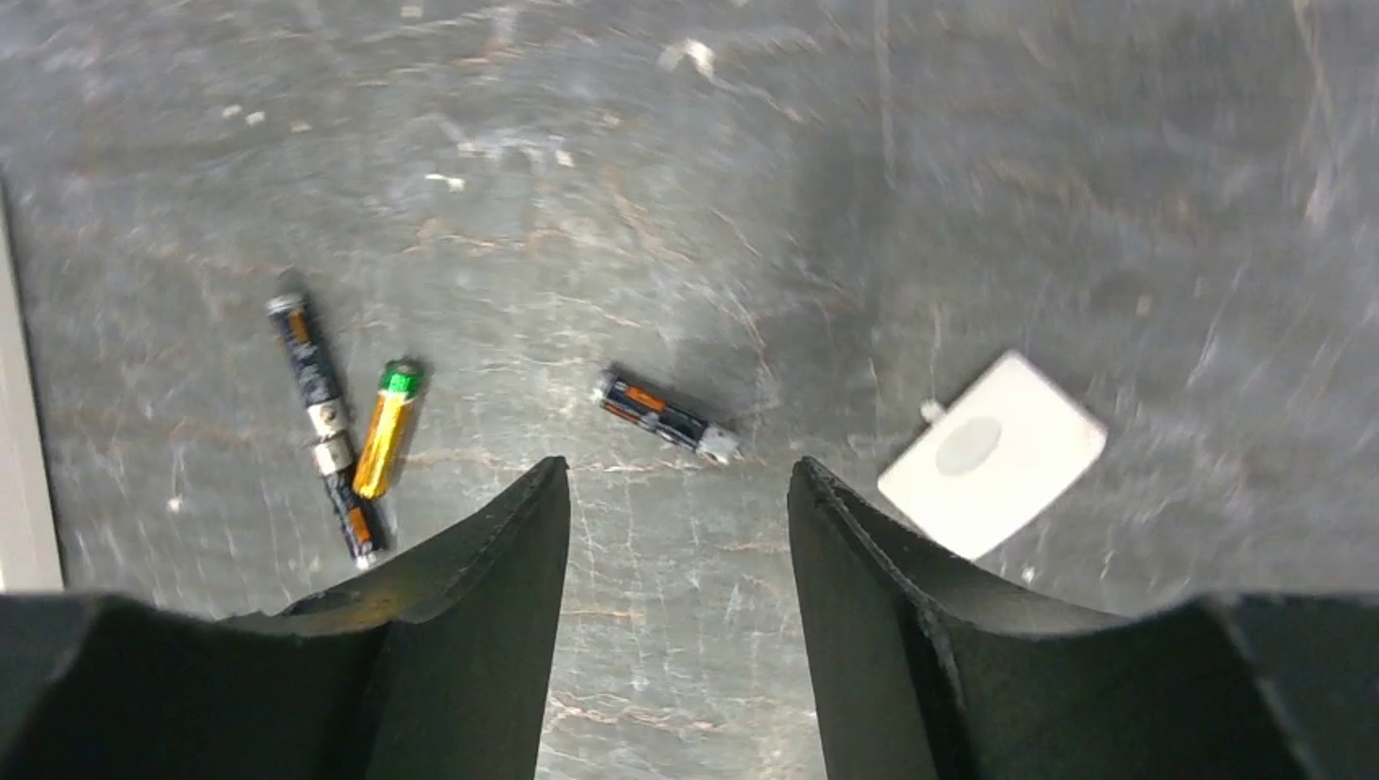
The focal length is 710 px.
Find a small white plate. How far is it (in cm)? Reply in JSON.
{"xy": [992, 452], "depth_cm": 17.9}
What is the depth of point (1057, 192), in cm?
16.4
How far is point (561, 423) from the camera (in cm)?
20.1
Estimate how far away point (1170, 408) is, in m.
0.17
